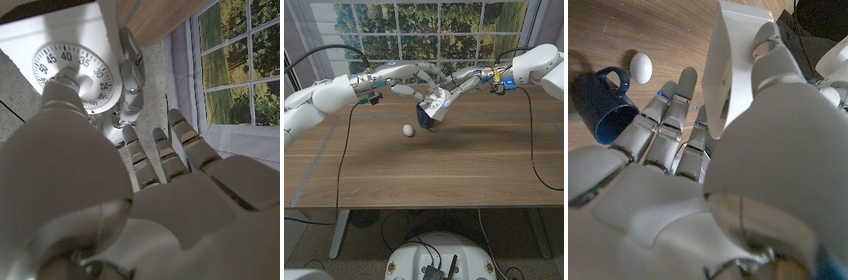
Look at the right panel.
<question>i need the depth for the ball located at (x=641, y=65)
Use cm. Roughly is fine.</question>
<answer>38 cm</answer>
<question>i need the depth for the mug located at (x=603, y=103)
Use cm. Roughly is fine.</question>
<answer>30 cm</answer>
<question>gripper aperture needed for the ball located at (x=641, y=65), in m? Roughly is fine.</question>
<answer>0.04 m</answer>
